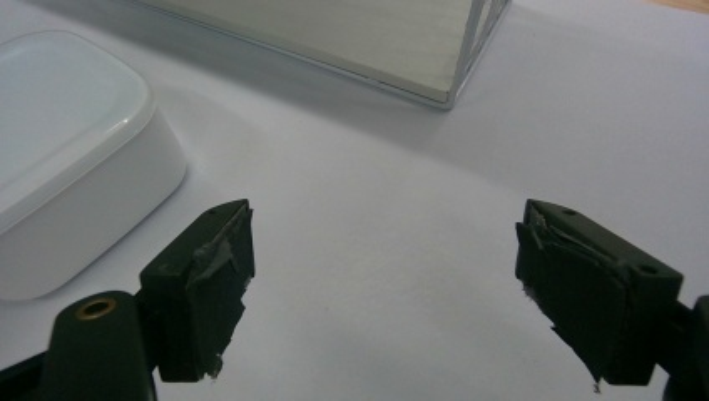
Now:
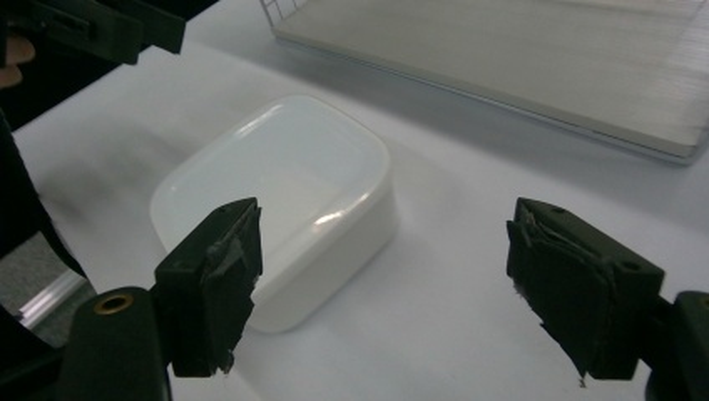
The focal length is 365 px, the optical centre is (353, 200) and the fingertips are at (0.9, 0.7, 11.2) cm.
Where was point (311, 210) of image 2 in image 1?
[54, 144]
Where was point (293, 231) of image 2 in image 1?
[29, 167]
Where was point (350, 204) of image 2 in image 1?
[100, 136]
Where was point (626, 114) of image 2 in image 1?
[402, 65]
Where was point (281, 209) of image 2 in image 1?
[21, 145]
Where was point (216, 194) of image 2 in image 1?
out of view
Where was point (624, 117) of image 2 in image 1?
[400, 68]
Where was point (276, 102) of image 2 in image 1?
[30, 38]
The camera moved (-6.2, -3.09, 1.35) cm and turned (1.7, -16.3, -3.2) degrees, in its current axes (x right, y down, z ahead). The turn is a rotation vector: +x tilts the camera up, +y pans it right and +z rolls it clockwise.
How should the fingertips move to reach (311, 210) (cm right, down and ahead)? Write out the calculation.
Same point in image 1: (54, 144)
Lens distortion: small
Corrected for the turn = (54, 144) rotated by (-1.7, 16.3, 3.2) degrees = (201, 152)
Parallax in x = 201 - 311 = -110 px
Pixels from centre = 201 - 353 = -152 px
Depth = (focal length * move right - pixels from centre * move ahead) / parallax = (365 * (-6.2) - (-152) * 1.35) / (-110) = (-2263 - (-205.2)) / (-110) = -2057.8 / (-110) = 18.7 cm
Right of the camera = (x - centre x) * depth / focal length = (311 - 353) * 18.7 / 365 = -2.2 cm
Down from the camera = (y - centre y) * depth / focal length = (210 - 200) * 18.7 / 365 = 0.5 cm
From the fingertips = (right, down, depth) - fingertips = (-2.2, 0.5, 18.7) - (0.9, 0.7, 11.2) = (-3.1, -0.2, 7.5) cm
Would the fingertips close on that exact spot? no
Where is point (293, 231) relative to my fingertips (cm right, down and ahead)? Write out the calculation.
Same point in image 1: (29, 167)
Lens distortion: small
Corrected for the turn = (29, 167) rotated by (-1.7, 16.3, 3.2) degrees = (183, 170)
Parallax in x = 183 - 293 = -110 px
Pixels from centre = 183 - 353 = -170 px
Depth = (focal length * move right - pixels from centre * move ahead) / parallax = (365 * (-6.2) - (-170) * 1.35) / (-110) = (-2263 - (-229.5)) / (-110) = -2033.5 / (-110) = 18.5 cm
Right of the camera = (x - centre x) * depth / focal length = (293 - 353) * 18.5 / 365 = -3.0 cm
Down from the camera = (y - centre y) * depth / focal length = (231 - 200) * 18.5 / 365 = 1.6 cm
From the fingertips = (right, down, depth) - fingertips = (-3.0, 1.6, 18.5) - (0.9, 0.7, 11.2) = (-3.9, 0.9, 7.3) cm
Would the fingertips close on that exact spot? no
